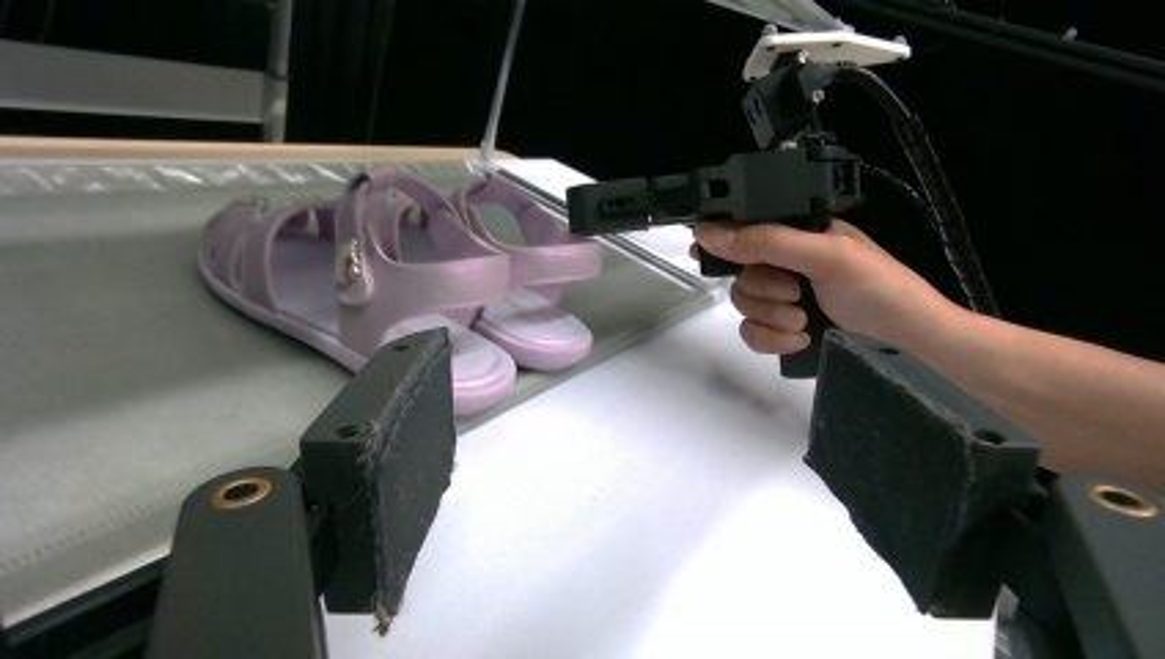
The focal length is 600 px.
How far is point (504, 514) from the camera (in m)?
0.21
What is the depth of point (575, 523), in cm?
21.7
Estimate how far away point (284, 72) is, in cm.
180.9
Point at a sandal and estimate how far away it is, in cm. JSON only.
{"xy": [350, 270], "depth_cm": 21.6}
